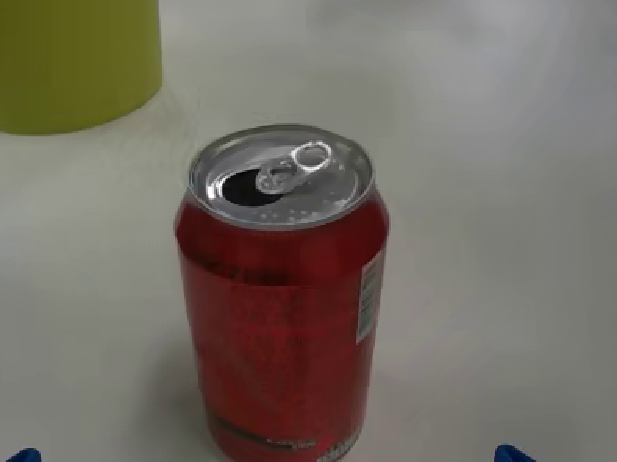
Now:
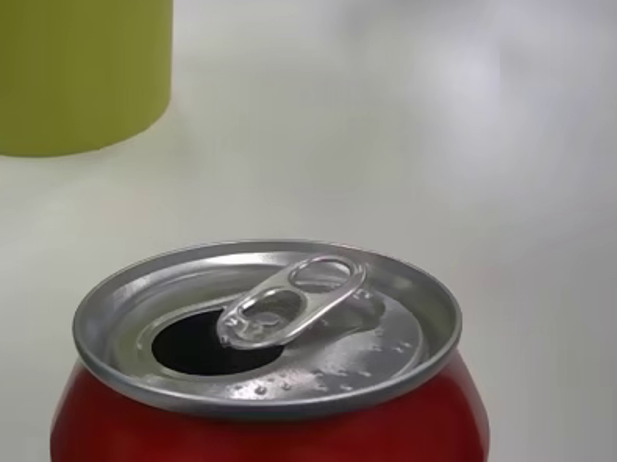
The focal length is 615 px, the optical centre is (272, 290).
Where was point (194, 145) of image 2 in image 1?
[183, 117]
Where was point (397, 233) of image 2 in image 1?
hidden
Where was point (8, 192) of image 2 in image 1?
[29, 162]
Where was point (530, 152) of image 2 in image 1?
[475, 103]
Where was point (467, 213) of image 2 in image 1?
[415, 153]
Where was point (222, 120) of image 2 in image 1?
[207, 96]
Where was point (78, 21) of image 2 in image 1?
[78, 15]
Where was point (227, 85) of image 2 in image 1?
[212, 67]
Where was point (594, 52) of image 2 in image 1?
[544, 17]
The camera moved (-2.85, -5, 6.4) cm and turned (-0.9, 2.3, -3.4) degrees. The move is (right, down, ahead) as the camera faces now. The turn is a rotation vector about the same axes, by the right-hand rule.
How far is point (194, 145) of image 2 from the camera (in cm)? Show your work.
Same point in image 1: (183, 117)
Lens distortion: small
Corrected for the turn = (183, 117) rotated by (0.9, -2.3, 3.4) degrees = (168, 100)
Parallax in y = 100 - 145 = -45 px
Pixels from centre = 100 - 290 = -190 px
Depth = (focal length * move down - pixels from centre * move ahead) / parallax = (615 * (-5) - (-190) * 6.4) / (-45) = (-3075 - (-1216)) / (-45) = -1859 / (-45) = 41.3 cm
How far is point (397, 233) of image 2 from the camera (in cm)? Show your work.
Same point in image 1: hidden, so can't triangulate
Depth by eye ≈ 34.7 cm
